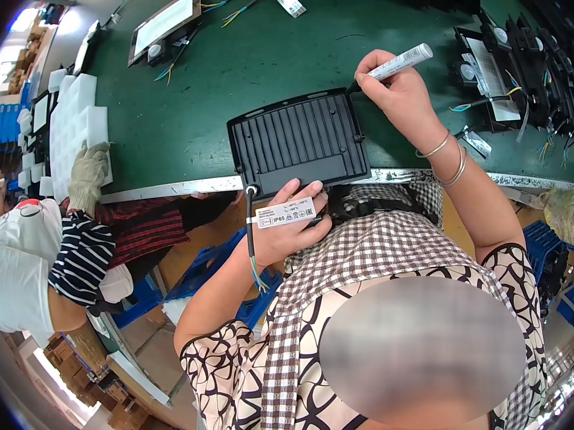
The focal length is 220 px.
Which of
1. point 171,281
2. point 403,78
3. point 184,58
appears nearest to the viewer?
point 403,78

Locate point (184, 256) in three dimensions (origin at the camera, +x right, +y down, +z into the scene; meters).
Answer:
(-0.726, 0.293, 1.422)

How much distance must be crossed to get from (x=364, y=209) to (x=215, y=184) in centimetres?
23.3

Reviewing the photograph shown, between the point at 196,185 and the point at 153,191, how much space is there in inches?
4.34

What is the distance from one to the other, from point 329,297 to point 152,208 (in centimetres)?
56.9

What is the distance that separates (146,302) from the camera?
1266 millimetres

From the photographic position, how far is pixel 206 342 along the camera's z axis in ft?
0.87

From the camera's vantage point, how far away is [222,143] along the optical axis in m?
0.33

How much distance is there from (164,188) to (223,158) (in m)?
0.14

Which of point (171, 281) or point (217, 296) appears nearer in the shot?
point (217, 296)

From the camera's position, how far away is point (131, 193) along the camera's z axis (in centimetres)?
37.7

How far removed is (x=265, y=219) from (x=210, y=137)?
0.590 ft

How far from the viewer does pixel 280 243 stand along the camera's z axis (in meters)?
0.29

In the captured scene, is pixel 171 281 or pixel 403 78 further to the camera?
pixel 171 281

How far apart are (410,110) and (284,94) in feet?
0.61

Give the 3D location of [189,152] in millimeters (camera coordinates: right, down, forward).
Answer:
(-168, -108, 343)

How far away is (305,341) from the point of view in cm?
15.4

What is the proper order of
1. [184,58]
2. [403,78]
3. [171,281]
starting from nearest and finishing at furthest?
1. [403,78]
2. [184,58]
3. [171,281]

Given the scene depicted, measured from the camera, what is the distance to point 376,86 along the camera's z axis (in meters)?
0.18

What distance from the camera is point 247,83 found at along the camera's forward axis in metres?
0.29

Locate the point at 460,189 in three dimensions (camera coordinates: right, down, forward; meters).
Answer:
(0.205, -0.031, 0.200)

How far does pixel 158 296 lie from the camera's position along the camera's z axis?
135.8cm
